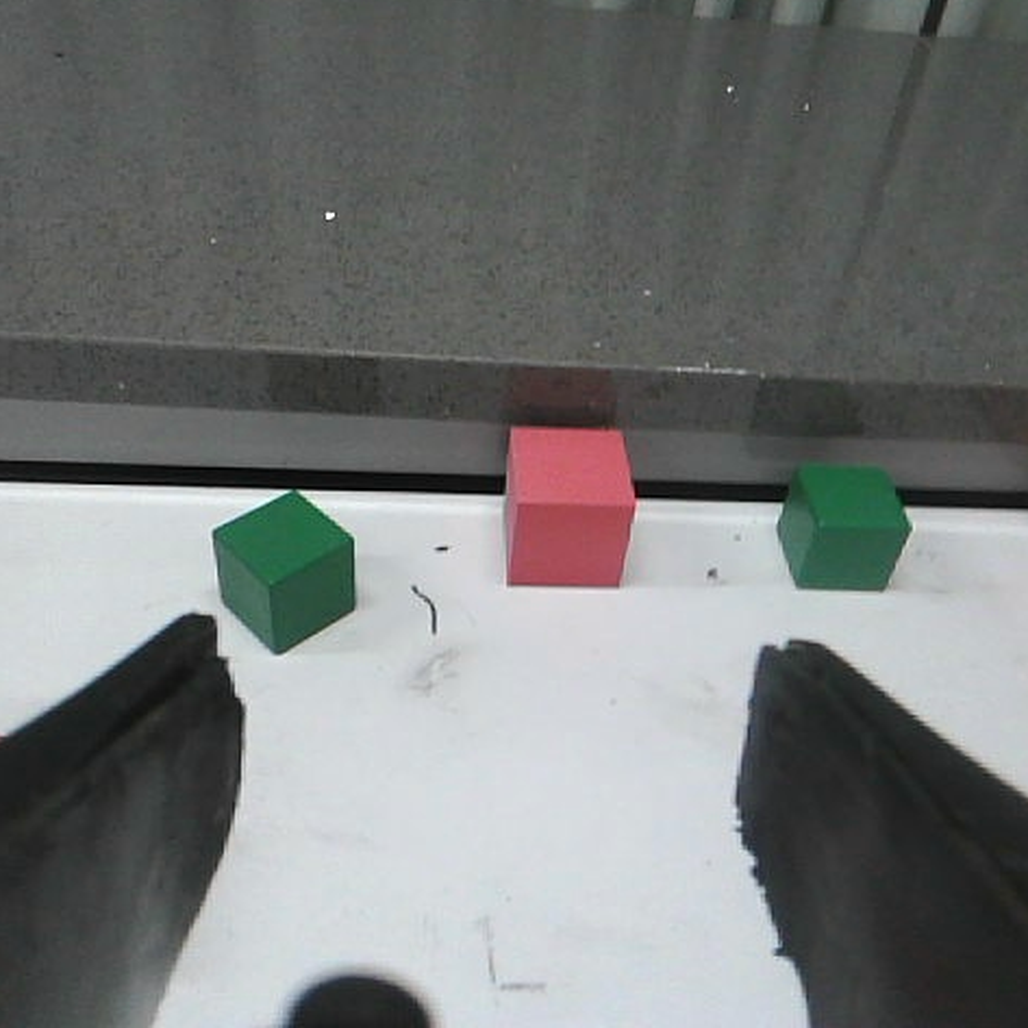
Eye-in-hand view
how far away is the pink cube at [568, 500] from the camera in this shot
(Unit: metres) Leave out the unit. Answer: 0.513
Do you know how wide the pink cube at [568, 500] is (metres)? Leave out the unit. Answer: 0.063
